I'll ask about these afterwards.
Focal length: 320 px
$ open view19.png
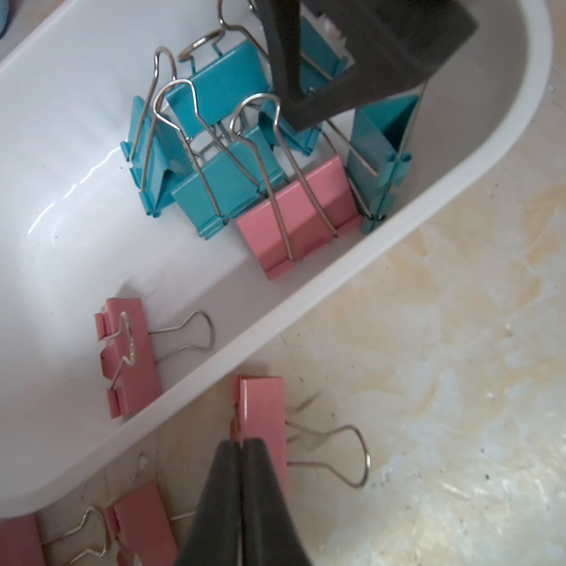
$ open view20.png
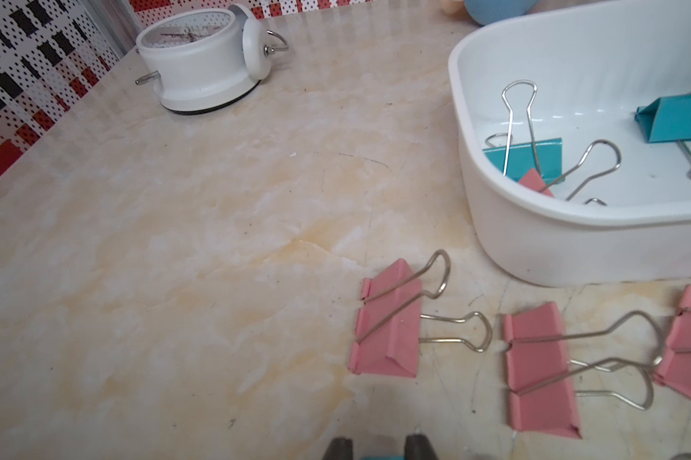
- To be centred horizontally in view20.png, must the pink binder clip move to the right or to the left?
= left
